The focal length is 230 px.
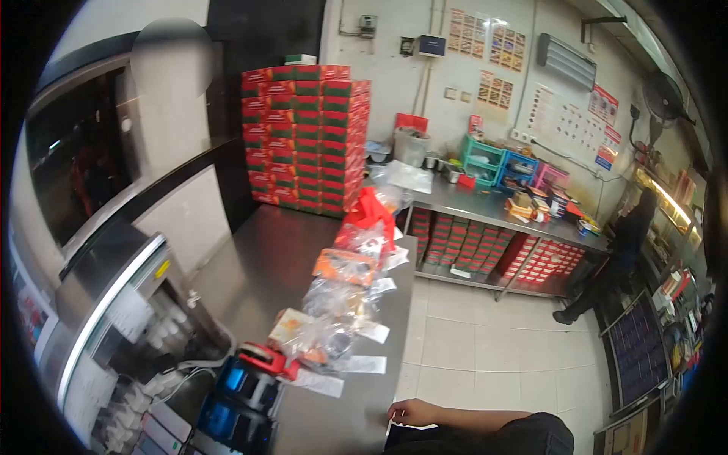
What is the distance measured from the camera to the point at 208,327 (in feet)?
1.440

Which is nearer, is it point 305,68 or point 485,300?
point 305,68

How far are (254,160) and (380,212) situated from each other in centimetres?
66.1

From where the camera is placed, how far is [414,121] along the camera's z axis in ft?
5.289

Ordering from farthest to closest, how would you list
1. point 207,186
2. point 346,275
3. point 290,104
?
point 290,104 → point 207,186 → point 346,275

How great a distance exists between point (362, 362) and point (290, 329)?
0.222m

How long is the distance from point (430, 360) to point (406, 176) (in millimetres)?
1226

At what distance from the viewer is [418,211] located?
1490 mm

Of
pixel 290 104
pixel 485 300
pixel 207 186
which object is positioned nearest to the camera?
pixel 207 186

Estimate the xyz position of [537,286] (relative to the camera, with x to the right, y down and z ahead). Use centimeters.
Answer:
(152.8, 55.3, 162.2)

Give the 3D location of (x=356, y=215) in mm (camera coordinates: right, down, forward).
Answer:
(-36, -32, 840)

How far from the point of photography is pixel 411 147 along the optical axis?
60.76 inches

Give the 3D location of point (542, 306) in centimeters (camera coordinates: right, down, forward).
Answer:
(162.7, 76.0, 161.1)

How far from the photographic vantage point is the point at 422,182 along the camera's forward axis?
1426mm

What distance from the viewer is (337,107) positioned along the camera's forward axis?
0.789 meters

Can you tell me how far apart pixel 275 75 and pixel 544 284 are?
2.456m

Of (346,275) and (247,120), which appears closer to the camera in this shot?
(346,275)

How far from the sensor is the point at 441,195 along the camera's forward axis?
151.8 centimetres

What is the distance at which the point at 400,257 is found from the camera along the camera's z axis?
92.7 cm

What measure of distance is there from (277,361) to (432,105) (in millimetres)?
1781

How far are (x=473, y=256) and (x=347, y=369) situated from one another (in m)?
1.401

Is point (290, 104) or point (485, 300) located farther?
point (485, 300)

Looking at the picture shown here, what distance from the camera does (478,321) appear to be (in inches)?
61.02
